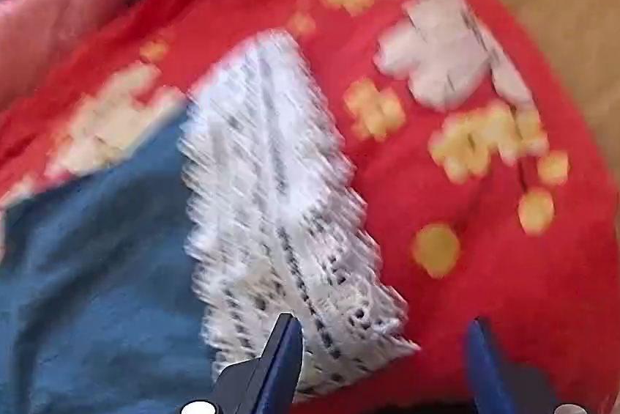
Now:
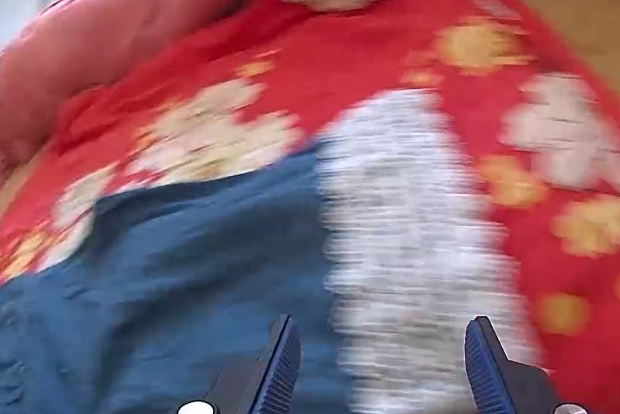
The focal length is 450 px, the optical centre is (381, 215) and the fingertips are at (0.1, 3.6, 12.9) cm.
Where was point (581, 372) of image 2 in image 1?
[461, 318]
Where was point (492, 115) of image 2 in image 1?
[362, 45]
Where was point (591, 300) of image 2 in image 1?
[465, 229]
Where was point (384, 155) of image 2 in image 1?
[240, 107]
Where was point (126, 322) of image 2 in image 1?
[29, 328]
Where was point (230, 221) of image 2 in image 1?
[106, 206]
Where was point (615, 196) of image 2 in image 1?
[496, 106]
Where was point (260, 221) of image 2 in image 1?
[129, 201]
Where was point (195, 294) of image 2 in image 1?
[80, 288]
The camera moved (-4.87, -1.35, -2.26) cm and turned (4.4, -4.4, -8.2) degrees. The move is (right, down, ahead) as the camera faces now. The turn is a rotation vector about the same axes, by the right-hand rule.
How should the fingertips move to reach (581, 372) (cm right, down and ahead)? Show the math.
In image 1: (461, 318)
Lens distortion: too large to triangulate
Depth ≈ 15.7 cm
Right of the camera ≈ 7.9 cm
Down from the camera ≈ 6.2 cm
From the fingertips = (right, down, depth) - fingertips = (7.9, 6.2, 15.7) - (0.1, 3.6, 12.9) = (7.8, 2.6, 2.8) cm
Between the fingers? no
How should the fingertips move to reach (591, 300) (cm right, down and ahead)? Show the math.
In image 1: (465, 229)
Lens distortion: too large to triangulate
Depth ≈ 17.3 cm
Right of the camera ≈ 8.8 cm
Down from the camera ≈ 3.6 cm
From the fingertips = (right, down, depth) - fingertips = (8.8, 3.6, 17.3) - (0.1, 3.6, 12.9) = (8.7, 0.0, 4.4) cm
Between the fingers? no
